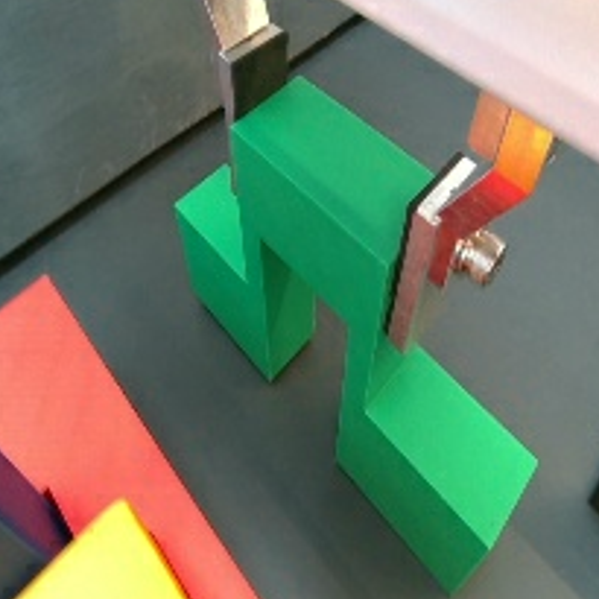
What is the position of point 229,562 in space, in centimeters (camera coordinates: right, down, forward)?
(-2.0, 5.5, 12.4)

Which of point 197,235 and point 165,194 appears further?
point 165,194

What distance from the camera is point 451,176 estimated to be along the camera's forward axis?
0.391 feet

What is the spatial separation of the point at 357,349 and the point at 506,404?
95 mm

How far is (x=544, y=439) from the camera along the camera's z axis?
19.8 cm

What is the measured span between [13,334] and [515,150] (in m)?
0.168

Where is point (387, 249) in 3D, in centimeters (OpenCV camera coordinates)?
(2.4, -1.0, 12.8)

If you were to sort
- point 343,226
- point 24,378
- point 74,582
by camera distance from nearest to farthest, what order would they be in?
point 74,582
point 343,226
point 24,378

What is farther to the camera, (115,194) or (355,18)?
(355,18)

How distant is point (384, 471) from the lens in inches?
7.07

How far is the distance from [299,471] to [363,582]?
43 mm

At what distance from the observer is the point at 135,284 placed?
25.0cm

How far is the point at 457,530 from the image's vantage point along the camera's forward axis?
15.7 cm

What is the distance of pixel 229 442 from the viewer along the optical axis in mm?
202

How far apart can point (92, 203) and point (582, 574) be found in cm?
29.1

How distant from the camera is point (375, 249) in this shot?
0.128 meters

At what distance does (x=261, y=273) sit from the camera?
0.620ft

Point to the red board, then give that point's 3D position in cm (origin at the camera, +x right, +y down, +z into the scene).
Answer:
(80,425), at (-7.1, 3.1, 14.7)
